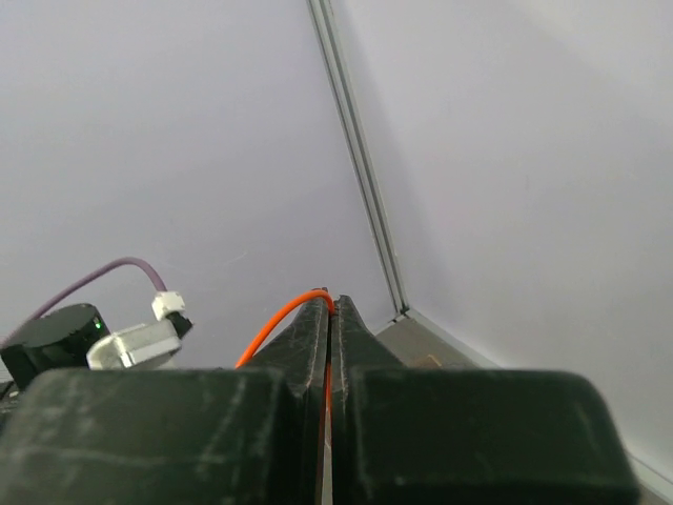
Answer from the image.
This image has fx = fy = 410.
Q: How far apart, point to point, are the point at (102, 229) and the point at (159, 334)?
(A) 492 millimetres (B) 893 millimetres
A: A
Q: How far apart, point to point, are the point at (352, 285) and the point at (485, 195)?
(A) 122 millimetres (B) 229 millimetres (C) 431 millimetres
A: C
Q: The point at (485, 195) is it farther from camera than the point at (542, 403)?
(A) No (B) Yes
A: B
